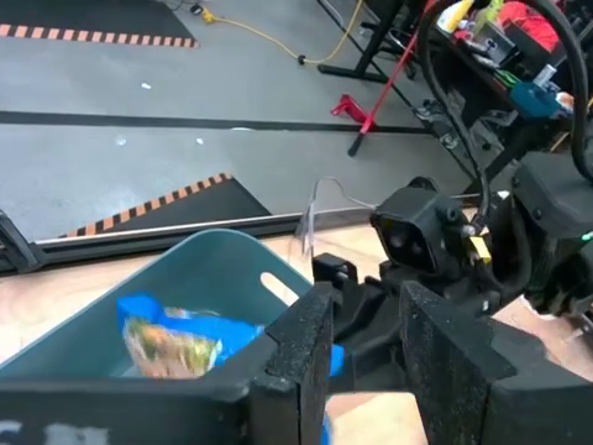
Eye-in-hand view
Q1. fingers to the teal bin seen at (201, 277) how far
Answer in a sentence.
A1. The teal bin seen at (201, 277) is 0.325 m away.

